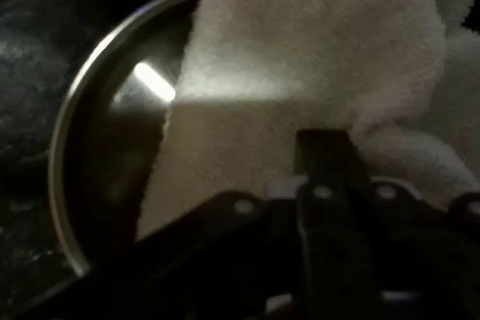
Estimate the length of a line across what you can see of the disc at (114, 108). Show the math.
Physical span ≈ 8.6 cm
Edges: (70, 263), (145, 5)
Span in pixels = √((145 − 70)² + (263 − 5)²) = 269 px
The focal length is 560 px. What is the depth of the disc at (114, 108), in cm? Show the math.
Distance from the camera = focal length × physical span ÷ span in pixels = 560 × 8.6 ÷ 269 = 17.9 cm
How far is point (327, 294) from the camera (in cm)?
8.7
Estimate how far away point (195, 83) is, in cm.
16.9
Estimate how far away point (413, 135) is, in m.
0.16
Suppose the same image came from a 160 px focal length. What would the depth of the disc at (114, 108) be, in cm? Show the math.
Distance from the camera = focal length × physical span ÷ span in pixels = 160 × 8.6 ÷ 269 = 5.1 cm
